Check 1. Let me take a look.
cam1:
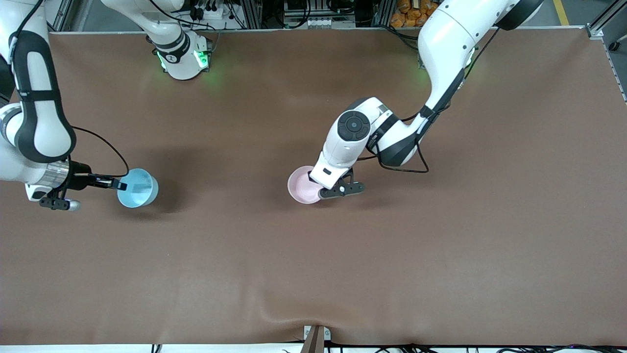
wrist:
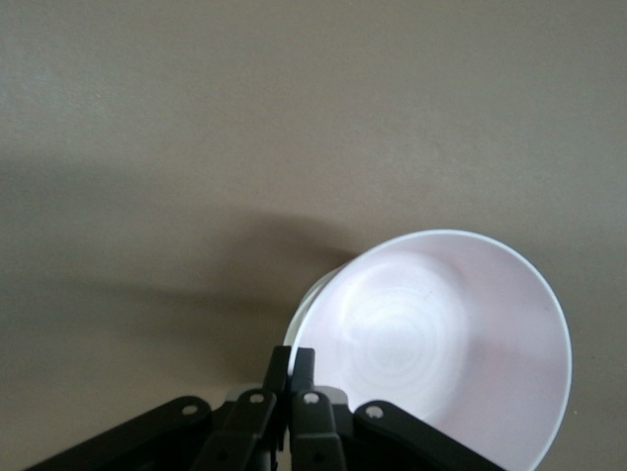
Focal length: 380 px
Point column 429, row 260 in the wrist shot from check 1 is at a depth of 17.6 centimeters.
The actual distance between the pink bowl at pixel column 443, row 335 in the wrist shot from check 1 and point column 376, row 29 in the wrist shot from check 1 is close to 18.5 centimeters.
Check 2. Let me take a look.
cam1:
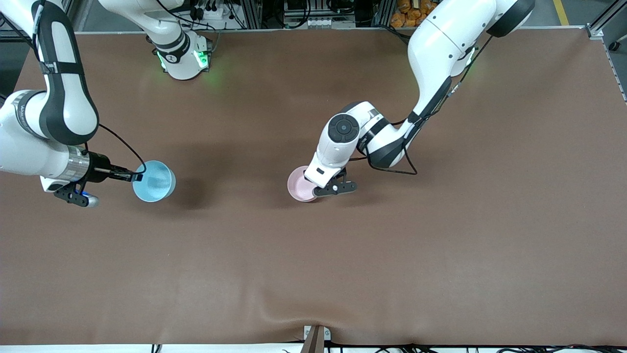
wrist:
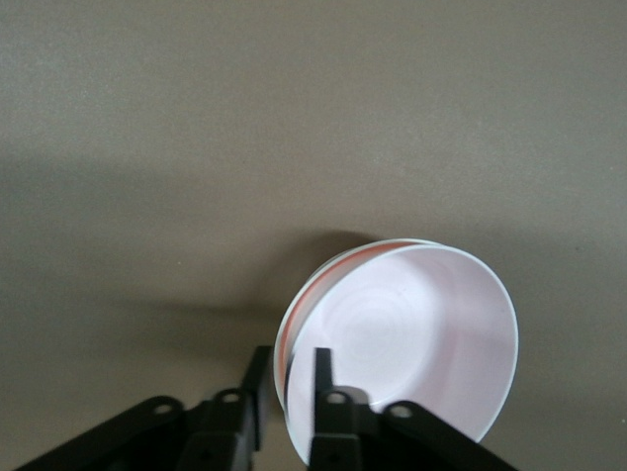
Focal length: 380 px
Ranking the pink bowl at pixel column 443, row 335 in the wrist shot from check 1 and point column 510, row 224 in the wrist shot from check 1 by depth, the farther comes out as point column 510, row 224 in the wrist shot from check 1.
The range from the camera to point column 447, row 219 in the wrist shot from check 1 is 26.0 centimeters.
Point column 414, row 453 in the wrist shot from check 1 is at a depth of 9.4 centimeters.
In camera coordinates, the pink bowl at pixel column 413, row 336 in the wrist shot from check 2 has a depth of 21.7 centimeters.
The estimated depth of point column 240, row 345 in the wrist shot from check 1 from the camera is 25.1 centimeters.
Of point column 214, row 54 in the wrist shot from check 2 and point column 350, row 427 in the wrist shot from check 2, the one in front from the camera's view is point column 350, row 427 in the wrist shot from check 2.
